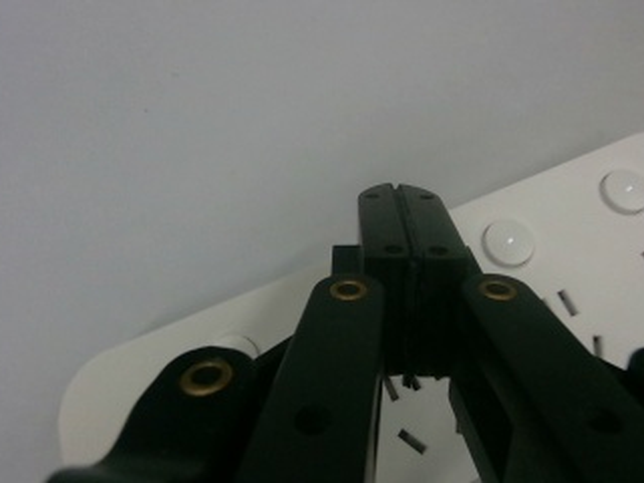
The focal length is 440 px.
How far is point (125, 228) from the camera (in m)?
0.164
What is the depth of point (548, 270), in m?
0.126
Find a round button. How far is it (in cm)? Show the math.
Pixel: (506, 242)
Opposite edges: (481, 243), (534, 243)
Apparent span = 534 - 481 = 53 px
Actual span: about 1.6 cm
Distance = focal length * actual span / apparent span = 440 * 1.6 / 53 = 13.3 cm
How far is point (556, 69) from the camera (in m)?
0.193
